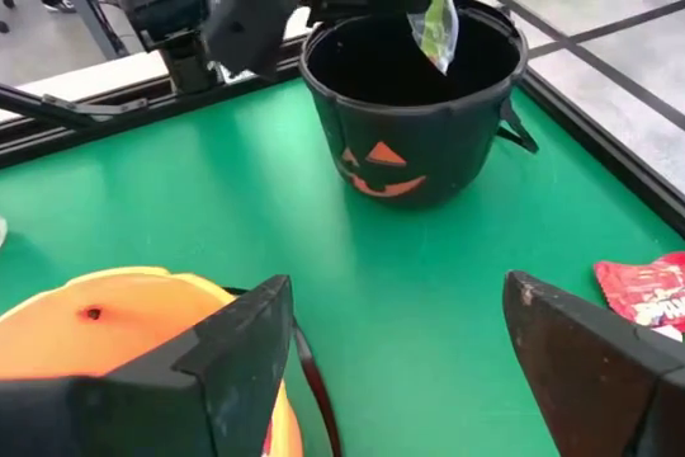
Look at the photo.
the red packet at pixel (x=655, y=292) distance to camera - 0.309 m.
required lateral move for the red packet at pixel (x=655, y=292) - Right.
